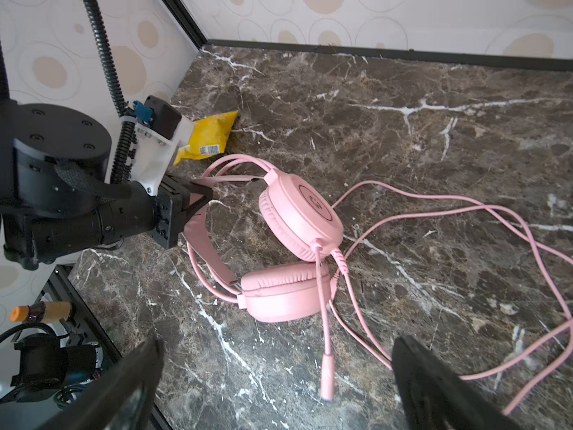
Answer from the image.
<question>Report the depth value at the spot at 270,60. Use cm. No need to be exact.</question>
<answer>56 cm</answer>
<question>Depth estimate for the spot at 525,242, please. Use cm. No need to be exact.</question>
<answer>30 cm</answer>
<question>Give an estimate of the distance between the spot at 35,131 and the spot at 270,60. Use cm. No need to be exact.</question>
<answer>52 cm</answer>
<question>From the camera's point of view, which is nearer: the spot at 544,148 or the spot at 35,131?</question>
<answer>the spot at 35,131</answer>
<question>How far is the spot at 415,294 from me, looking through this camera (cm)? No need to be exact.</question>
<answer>32 cm</answer>
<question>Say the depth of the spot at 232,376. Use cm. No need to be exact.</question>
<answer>38 cm</answer>
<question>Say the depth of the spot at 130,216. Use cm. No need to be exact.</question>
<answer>25 cm</answer>
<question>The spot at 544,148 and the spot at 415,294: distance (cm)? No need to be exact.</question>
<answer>24 cm</answer>
